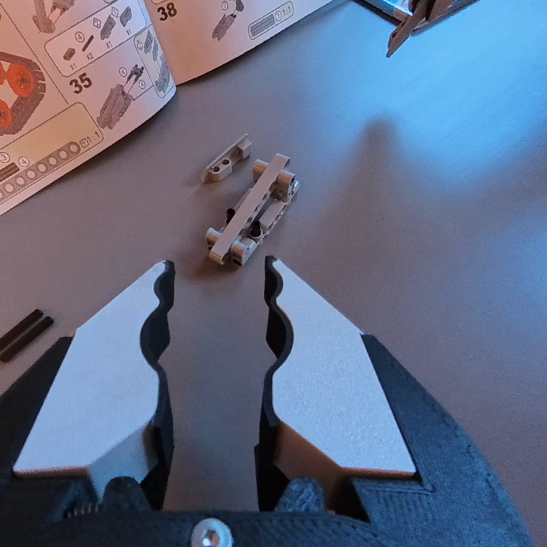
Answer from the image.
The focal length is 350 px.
[INFO] pixel (482, 151) z distance from camera: 9.4 inches
[INFO] Distance (pixel (476, 418), pixel (396, 60)): 9.7 inches
[INFO] distance from camera to pixel (396, 60): 11.2 inches
[INFO] camera depth of pixel (542, 383): 6.7 inches
[INFO] depth of pixel (219, 476): 5.6 inches
[INFO] depth at pixel (126, 93): 8.8 inches
[INFO] pixel (482, 151) → pixel (542, 383) length: 5.4 inches
